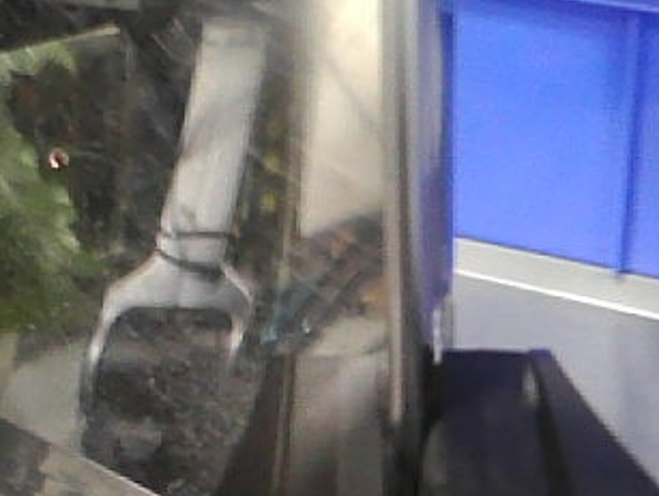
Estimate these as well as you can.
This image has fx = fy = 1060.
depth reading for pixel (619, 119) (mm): 451
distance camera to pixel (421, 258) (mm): 107
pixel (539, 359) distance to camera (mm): 113
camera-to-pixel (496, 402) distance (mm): 107
